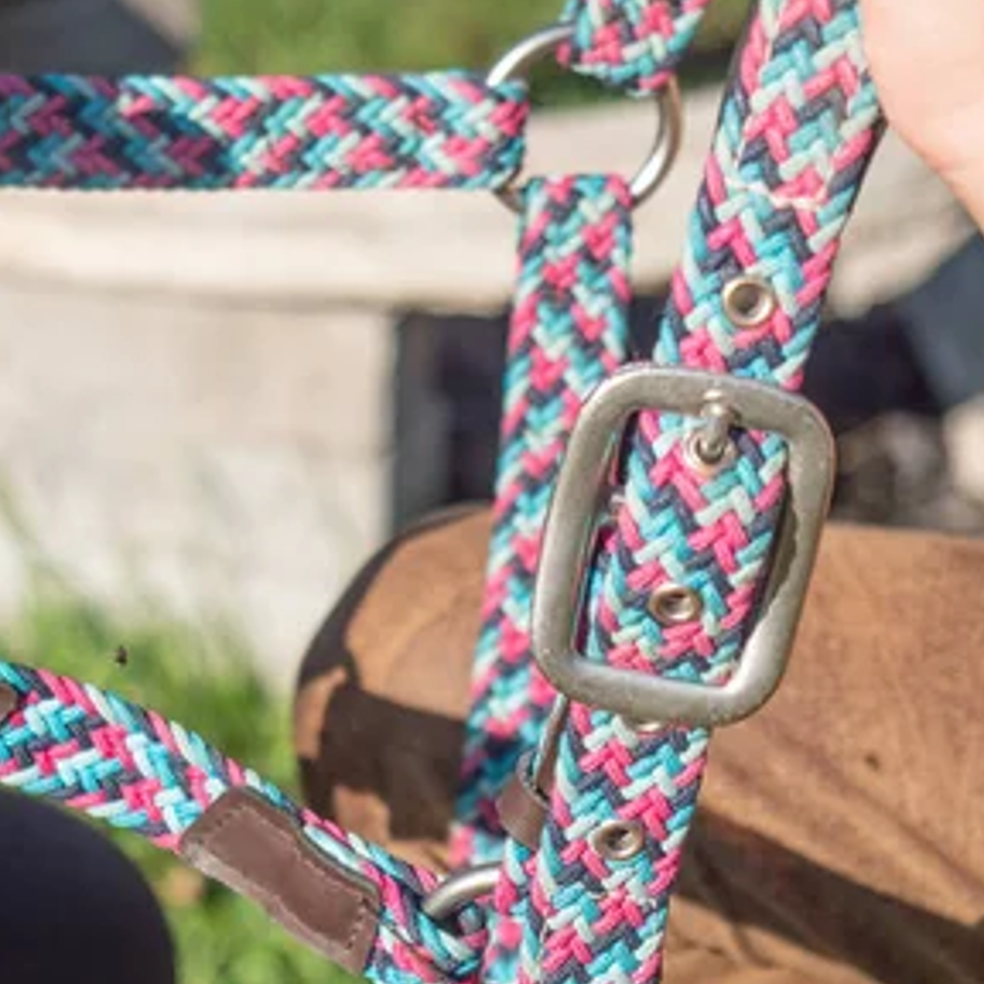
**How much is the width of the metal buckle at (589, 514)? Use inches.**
2.0 in

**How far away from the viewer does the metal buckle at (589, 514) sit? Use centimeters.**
67.9 cm

